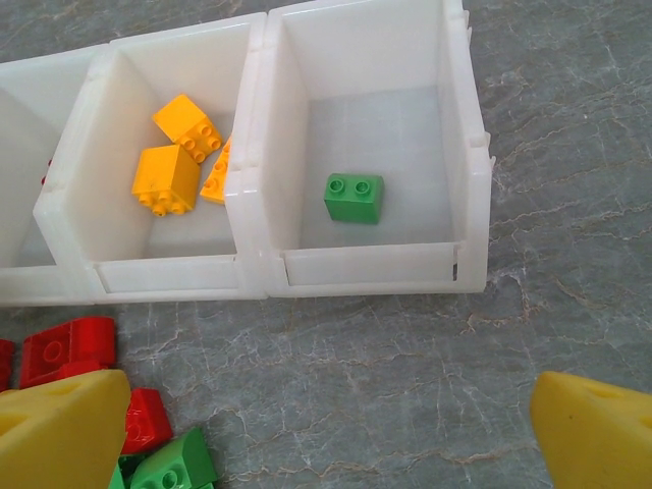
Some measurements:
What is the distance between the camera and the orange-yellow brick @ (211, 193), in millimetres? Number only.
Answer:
290
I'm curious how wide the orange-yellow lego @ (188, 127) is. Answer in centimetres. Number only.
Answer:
3.1
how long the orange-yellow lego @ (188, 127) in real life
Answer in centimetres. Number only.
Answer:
4.9
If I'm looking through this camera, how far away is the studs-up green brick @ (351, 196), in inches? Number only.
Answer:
9.5
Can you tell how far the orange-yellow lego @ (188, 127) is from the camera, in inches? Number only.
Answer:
11.6
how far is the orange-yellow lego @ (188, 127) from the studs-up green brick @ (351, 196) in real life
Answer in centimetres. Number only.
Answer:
14.1
